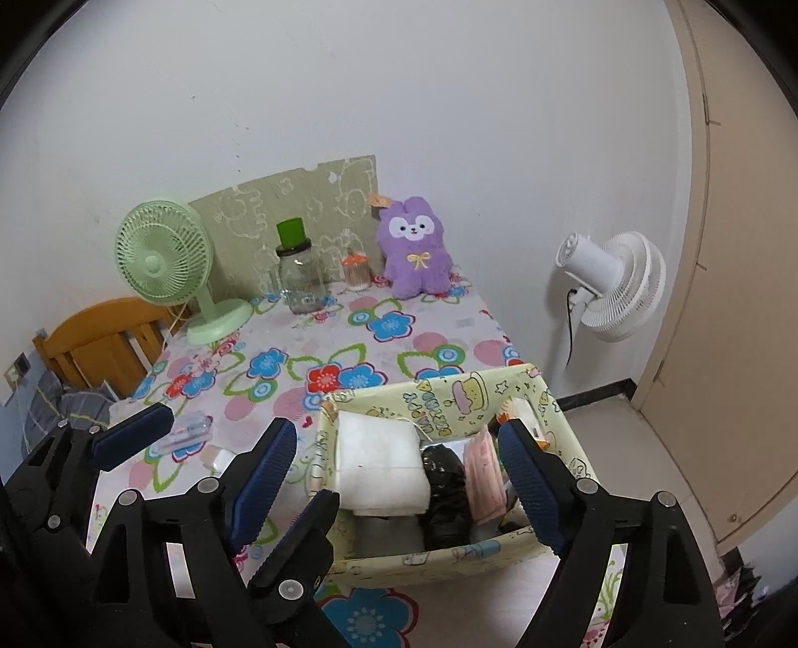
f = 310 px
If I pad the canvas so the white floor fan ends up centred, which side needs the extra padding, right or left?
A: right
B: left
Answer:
A: right
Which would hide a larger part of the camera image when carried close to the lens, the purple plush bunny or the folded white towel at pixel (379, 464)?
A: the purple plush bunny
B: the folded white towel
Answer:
A: the purple plush bunny
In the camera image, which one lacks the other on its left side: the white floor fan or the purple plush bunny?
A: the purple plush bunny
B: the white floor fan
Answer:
A: the purple plush bunny
